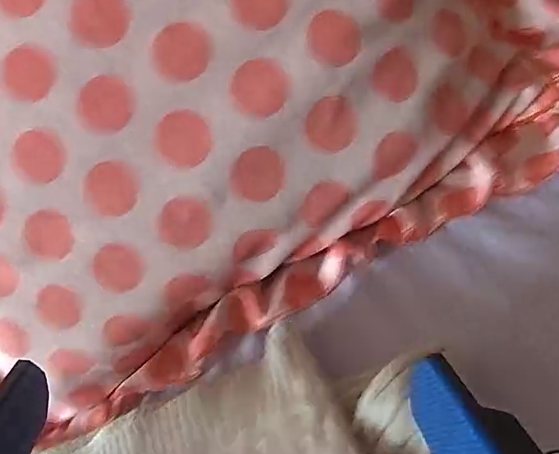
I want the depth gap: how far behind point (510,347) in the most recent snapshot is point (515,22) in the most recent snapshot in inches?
Depth difference is 3in.

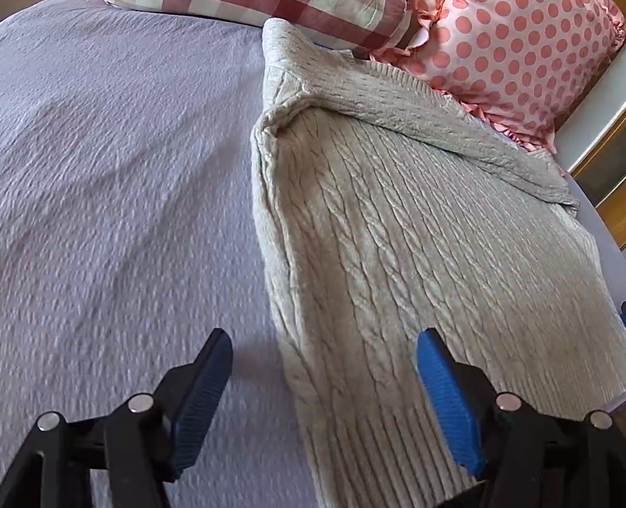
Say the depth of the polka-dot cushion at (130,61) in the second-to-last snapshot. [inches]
Approximately 9in.

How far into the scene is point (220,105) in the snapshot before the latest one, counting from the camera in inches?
Depth: 9in.

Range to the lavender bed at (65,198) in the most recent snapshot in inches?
Its depth is about 5in.

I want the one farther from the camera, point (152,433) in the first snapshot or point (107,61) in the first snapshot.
Probably point (152,433) in the first snapshot.

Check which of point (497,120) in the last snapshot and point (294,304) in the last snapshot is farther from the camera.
That would be point (497,120) in the last snapshot.

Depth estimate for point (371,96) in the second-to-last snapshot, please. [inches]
Estimated at 10in.

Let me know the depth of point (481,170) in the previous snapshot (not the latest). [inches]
I'd estimate 10in.

